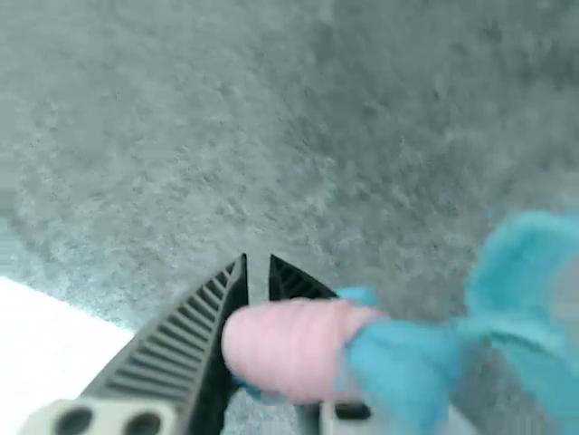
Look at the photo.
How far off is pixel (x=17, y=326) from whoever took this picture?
About 10.7 in.
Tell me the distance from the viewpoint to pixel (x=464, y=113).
About 8.9 in.
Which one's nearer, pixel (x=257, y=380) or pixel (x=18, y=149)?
Pixel (x=257, y=380).
